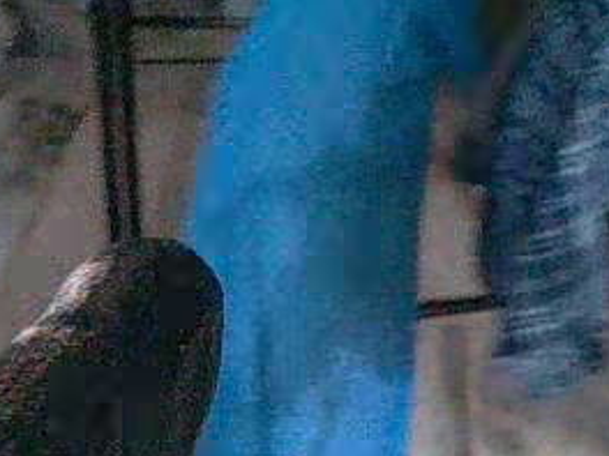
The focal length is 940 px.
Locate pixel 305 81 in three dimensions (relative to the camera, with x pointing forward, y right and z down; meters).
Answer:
(0.478, 0.002, -0.073)

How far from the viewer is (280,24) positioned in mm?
463

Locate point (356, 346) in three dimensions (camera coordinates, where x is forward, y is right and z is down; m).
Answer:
(0.582, 0.033, 0.074)

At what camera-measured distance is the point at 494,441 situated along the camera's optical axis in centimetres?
106.3

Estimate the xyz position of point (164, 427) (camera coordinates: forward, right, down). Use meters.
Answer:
(0.084, -0.012, 0.017)

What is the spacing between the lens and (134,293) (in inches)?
3.40

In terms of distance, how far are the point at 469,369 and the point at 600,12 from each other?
2.441 feet

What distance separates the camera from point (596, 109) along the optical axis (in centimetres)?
46.6

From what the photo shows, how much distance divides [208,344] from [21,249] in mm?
1170

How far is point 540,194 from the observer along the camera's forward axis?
1.568 feet

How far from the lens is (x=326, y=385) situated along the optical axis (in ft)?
1.875

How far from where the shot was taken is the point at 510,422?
42.62 inches

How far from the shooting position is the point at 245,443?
1.745 ft

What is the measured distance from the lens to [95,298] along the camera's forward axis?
0.085m
